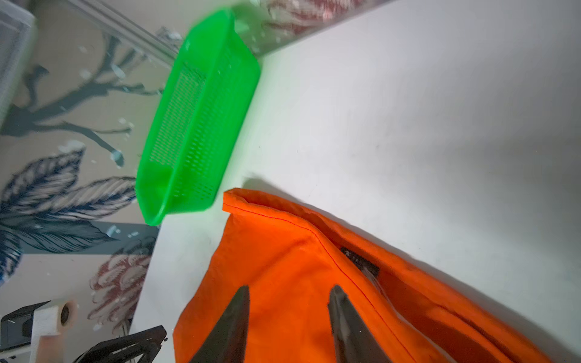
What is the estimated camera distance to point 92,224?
528 millimetres

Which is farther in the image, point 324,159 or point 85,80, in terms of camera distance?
point 85,80

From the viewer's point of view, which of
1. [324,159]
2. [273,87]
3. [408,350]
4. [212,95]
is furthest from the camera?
[273,87]

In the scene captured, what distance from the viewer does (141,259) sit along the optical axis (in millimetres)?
615

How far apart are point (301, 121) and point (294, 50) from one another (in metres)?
0.138

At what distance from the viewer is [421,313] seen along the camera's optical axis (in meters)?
0.154

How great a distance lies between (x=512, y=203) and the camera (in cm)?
14.2

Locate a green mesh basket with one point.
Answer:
(194, 125)

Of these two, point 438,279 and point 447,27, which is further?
point 447,27

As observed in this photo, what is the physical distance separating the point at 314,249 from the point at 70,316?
1.014 feet

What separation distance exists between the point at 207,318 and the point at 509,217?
395mm

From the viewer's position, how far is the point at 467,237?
0.154 meters

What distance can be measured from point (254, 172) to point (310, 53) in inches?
7.90

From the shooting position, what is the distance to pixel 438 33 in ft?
0.657

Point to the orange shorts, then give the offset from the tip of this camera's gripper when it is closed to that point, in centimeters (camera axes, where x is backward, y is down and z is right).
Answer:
[299,261], offset (-14.7, 4.1, 1.2)

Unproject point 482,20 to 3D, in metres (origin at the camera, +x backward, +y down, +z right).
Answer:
(-0.178, -0.130, 0.169)

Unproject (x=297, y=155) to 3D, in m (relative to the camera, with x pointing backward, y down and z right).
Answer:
(-0.291, -0.030, 0.011)

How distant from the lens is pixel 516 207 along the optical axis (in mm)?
141

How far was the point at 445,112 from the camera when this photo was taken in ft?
0.595
